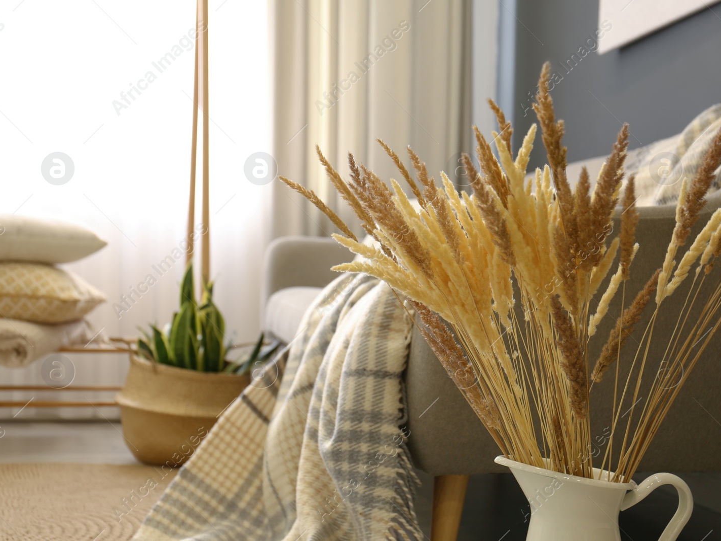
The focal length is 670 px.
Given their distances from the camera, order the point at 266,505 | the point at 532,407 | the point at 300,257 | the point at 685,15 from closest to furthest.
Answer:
the point at 532,407, the point at 266,505, the point at 685,15, the point at 300,257

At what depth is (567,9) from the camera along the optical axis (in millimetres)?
2422

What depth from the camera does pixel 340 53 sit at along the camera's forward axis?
285 cm

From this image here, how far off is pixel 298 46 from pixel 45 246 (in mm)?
1346

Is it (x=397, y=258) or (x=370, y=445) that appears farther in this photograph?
(x=370, y=445)

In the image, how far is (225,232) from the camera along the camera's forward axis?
2728 millimetres

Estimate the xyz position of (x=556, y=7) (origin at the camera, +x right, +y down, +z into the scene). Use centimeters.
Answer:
(73, -98, 250)

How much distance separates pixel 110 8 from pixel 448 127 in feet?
4.78

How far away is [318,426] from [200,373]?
0.70m

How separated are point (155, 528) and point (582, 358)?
93 cm

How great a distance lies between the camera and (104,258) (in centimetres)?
256

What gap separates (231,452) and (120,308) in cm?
159

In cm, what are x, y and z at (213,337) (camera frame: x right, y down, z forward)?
(-38, 17, 173)

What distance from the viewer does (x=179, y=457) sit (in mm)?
1651

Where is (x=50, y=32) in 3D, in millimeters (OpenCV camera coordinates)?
(-1159, -890, 2501)

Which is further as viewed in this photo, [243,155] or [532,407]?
[243,155]

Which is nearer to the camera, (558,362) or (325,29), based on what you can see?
(558,362)

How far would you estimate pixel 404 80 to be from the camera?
291 centimetres

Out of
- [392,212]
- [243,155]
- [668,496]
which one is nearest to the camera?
[392,212]

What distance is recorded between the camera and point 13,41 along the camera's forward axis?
8.08 feet

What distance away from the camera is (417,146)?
2960mm

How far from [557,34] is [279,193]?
124 centimetres

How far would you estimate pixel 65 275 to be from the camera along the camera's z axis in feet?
6.81
